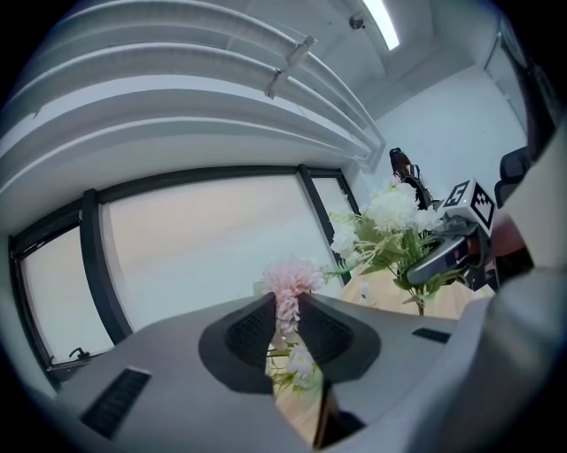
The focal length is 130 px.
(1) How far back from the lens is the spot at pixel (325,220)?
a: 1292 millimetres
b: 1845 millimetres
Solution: a
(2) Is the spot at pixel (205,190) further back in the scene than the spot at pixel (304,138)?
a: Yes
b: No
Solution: b
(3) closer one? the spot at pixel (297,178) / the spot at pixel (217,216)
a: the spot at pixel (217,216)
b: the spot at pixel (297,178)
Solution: a
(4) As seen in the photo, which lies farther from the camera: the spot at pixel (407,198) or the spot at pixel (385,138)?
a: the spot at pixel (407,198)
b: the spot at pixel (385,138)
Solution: b
